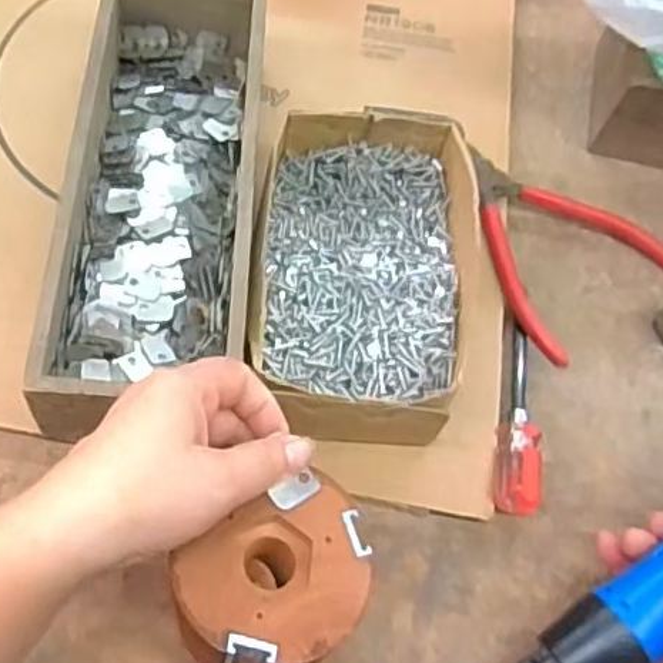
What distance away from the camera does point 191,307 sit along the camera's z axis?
1.407 ft

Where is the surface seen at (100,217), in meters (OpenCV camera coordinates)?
(-0.132, -0.065, 0.454)

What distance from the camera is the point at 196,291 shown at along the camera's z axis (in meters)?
0.436

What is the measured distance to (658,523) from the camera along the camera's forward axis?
0.424m

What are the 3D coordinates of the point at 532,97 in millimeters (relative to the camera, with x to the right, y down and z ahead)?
(132, -159, 591)

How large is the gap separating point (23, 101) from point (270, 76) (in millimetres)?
164

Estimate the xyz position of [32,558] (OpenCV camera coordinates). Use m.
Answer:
(-0.097, 0.073, 0.254)

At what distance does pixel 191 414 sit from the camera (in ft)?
0.988

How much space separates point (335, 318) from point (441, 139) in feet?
0.425

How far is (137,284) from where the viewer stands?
0.430m

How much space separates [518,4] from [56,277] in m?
0.420

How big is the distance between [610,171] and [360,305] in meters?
0.224

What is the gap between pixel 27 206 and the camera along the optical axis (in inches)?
18.94

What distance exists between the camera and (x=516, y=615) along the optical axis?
1.389 ft

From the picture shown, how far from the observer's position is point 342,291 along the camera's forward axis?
446mm

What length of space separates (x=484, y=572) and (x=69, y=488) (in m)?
0.240

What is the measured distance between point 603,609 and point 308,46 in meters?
0.387

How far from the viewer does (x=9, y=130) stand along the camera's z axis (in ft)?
1.646
